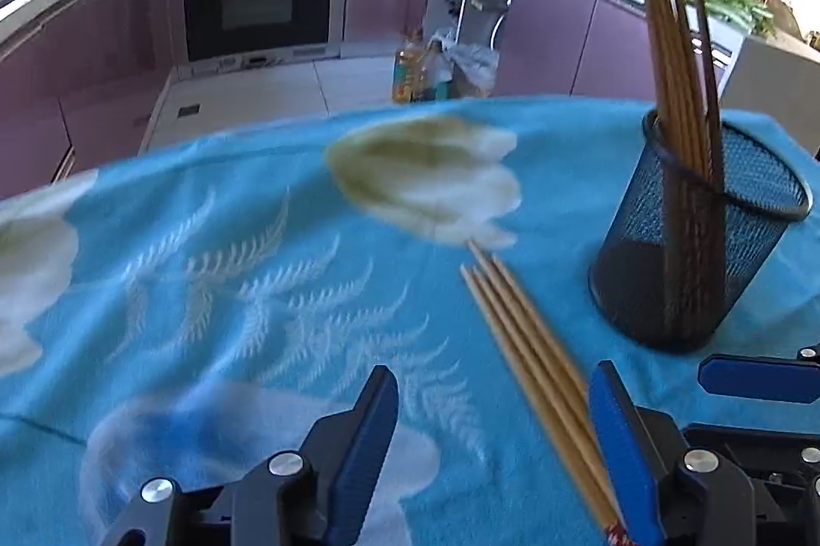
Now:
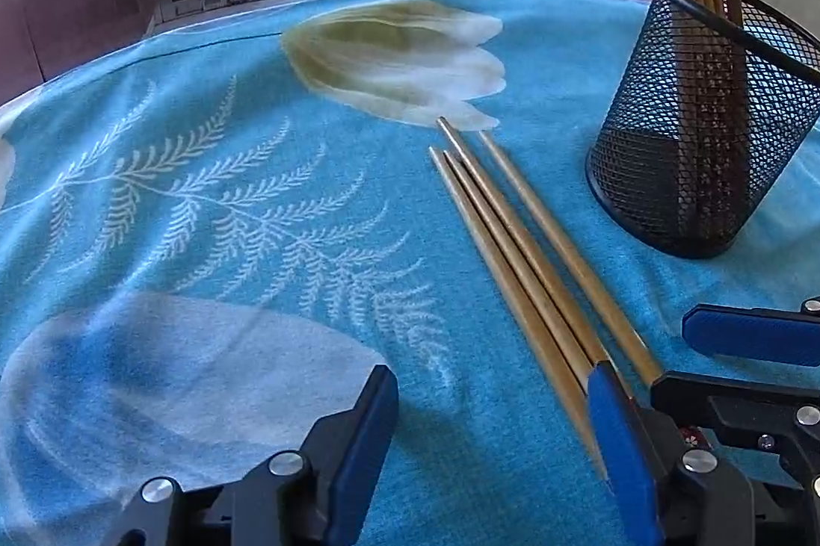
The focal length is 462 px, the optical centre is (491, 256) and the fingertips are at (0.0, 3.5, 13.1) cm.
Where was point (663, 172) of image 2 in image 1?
[653, 282]
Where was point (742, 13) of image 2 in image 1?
[722, 146]
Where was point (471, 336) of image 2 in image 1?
[499, 423]
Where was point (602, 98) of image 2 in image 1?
[602, 216]
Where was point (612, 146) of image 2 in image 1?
[610, 261]
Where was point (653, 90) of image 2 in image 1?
[643, 225]
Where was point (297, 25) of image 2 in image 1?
[339, 139]
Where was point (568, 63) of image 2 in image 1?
[573, 175]
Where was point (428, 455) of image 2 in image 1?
[467, 513]
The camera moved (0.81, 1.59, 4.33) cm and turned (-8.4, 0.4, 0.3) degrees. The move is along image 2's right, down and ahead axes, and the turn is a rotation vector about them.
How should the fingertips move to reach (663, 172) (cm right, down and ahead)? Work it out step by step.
In image 1: (653, 282)
Lens distortion: too large to triangulate
Estimated depth ≈ 16.2 cm
Right of the camera ≈ 6.4 cm
Down from the camera ≈ -3.1 cm
Offset = (right, down, depth) - fingertips = (6.4, -3.1, 16.2) - (0.0, 3.5, 13.1) = (6.4, -6.6, 3.1) cm
Would closing now pinch that exact spot? no
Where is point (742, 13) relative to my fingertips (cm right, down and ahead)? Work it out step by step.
In image 1: (722, 146)
Lens distortion: too large to triangulate
Estimated depth ≈ 16.2 cm
Right of the camera ≈ 11.2 cm
Down from the camera ≈ -10.8 cm
Offset = (right, down, depth) - fingertips = (11.2, -10.8, 16.2) - (0.0, 3.5, 13.1) = (11.2, -14.3, 3.1) cm
Would closing now pinch that exact spot? no
